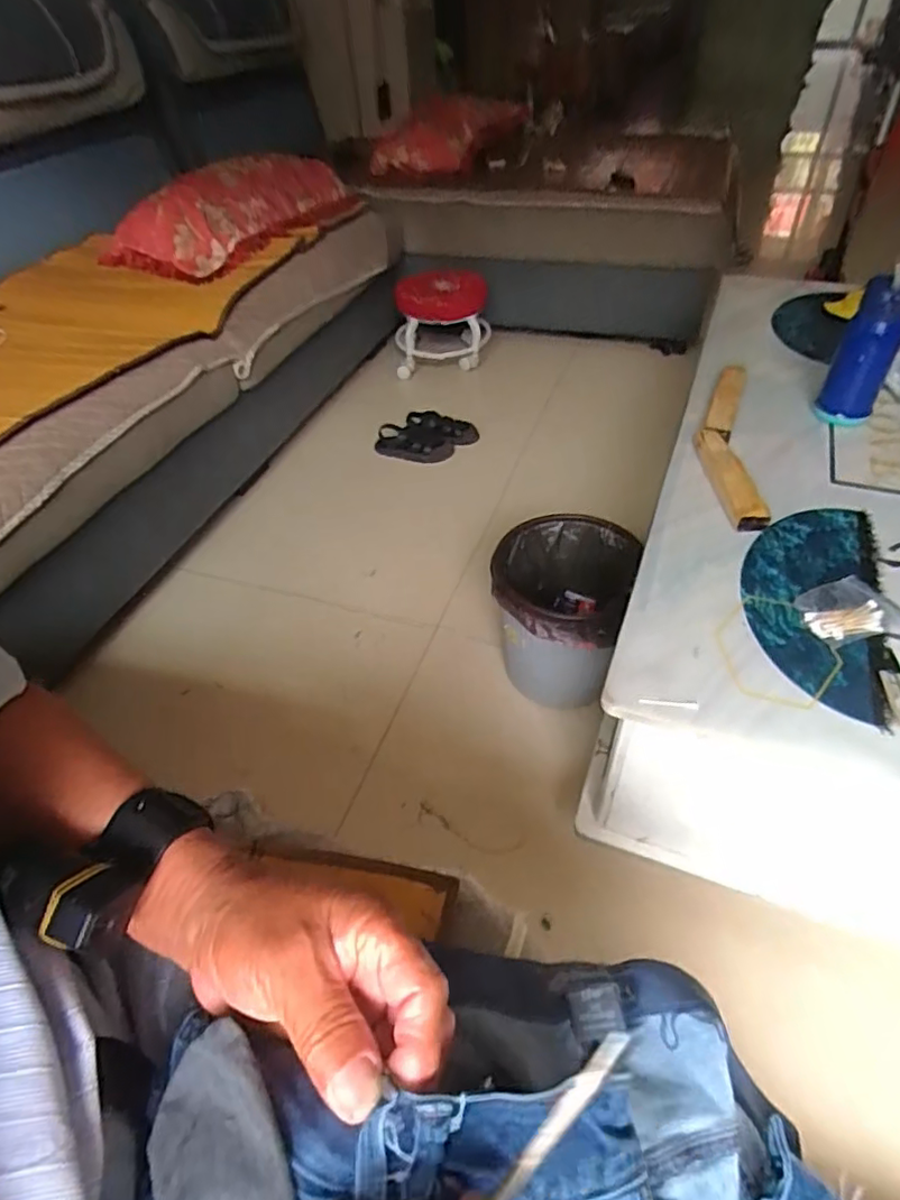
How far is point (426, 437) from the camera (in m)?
1.660
